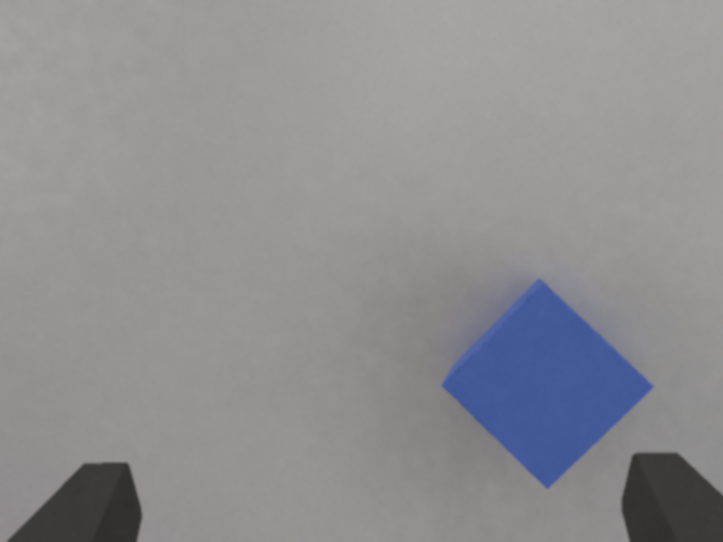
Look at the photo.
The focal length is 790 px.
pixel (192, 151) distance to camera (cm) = 28.2
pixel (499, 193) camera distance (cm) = 26.2
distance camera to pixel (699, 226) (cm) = 25.0
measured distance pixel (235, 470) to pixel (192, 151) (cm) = 11.5
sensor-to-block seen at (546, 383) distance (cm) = 22.0
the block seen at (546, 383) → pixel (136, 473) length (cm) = 15.6
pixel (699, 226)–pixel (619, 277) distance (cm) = 2.9
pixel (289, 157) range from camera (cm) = 27.6
